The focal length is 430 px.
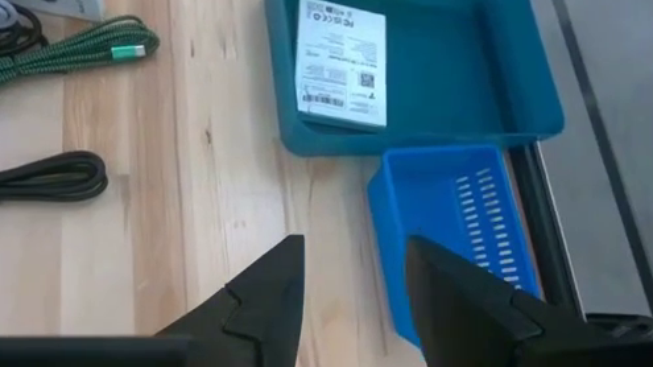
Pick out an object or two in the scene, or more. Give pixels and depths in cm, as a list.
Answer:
- white printed card (342, 58): 37.8 cm

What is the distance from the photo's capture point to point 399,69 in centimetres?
42.1

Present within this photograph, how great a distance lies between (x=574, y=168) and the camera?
5.696ft

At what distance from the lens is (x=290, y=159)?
14.05 inches

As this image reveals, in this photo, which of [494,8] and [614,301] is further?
[614,301]

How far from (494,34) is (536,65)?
0.217ft

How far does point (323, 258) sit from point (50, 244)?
7.66 inches

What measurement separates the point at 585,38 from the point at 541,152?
197.7cm

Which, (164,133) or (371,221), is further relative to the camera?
(371,221)

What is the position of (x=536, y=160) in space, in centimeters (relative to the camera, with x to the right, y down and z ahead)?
(20.8, -2.3, 42.7)

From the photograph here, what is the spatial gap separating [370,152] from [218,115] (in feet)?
0.425

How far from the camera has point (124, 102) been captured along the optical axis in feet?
1.051

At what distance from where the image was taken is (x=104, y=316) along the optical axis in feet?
0.917

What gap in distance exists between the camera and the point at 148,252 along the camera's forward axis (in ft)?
0.981

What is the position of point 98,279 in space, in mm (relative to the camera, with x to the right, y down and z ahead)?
(-154, 65, 284)

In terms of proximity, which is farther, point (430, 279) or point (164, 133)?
point (164, 133)

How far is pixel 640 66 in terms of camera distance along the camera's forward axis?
2.100 m

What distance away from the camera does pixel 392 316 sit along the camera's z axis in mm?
352
